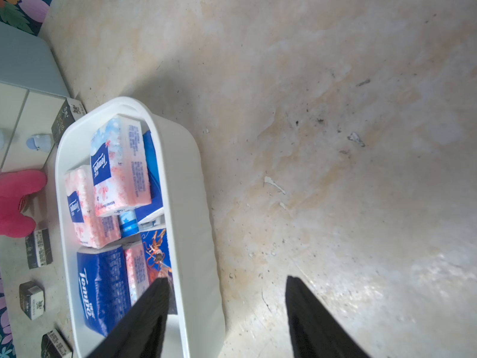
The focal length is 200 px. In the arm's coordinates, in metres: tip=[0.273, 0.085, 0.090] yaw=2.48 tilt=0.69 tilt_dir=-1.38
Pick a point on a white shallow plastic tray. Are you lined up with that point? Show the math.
White shallow plastic tray: pixel (195, 333)
Where the gripper would land if it went straight down: (272, 238)
Error right in the image: about -0.035 m
Error up in the image: about -0.051 m
Image right, in the arm's axes = (cos(yaw), sin(yaw)) = (cos(2.48), sin(2.48)) = (-0.789, 0.614)
Image up, in the arm's axes = (-sin(yaw), cos(yaw)) = (-0.614, -0.789)
Move = error right * image right + error up * image up = -0.035 * (-0.789, 0.614) + (-0.051) * (-0.614, -0.789) = (0.059, 0.019) m
Target = tip + move = (0.273, 0.085) + (0.059, 0.019) = (0.332, 0.104) m
Length of the move = sqrt(0.059^2 + 0.019^2) = 0.062 m
Lined up (within 0.02 m)? 0.062 >= 0.02, so no
